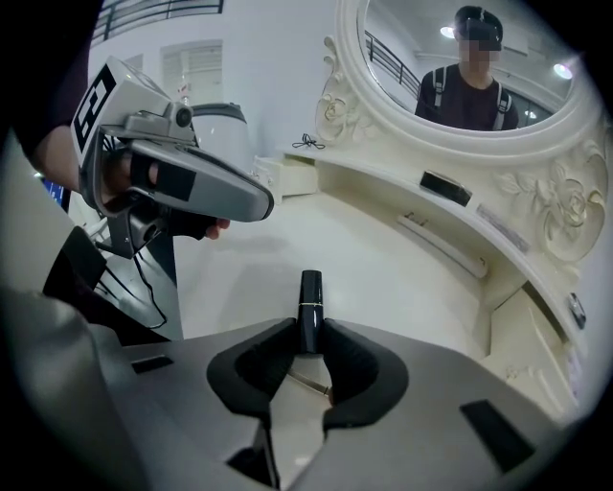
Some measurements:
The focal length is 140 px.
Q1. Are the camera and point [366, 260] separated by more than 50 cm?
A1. No

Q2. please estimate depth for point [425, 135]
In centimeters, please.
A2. 17.0 cm

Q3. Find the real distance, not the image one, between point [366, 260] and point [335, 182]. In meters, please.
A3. 0.236 m

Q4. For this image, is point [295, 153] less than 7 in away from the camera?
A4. No

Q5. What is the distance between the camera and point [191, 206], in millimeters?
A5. 75 mm

